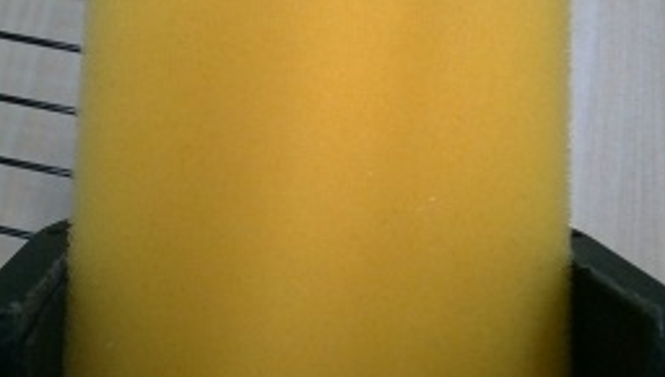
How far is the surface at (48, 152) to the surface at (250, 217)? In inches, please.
~5.4 inches
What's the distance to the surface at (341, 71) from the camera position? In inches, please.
Maybe 2.8 inches.
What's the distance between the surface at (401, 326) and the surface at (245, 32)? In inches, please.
Somewhere around 1.6 inches.
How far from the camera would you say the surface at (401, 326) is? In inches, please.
Maybe 2.8 inches.
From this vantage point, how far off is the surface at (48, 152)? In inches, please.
Its depth is about 6.9 inches.
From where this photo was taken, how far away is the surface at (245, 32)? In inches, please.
Somewhere near 2.7 inches.
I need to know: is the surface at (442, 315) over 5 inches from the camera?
No
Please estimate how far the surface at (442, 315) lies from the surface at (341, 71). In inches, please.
They're about 1.3 inches apart.
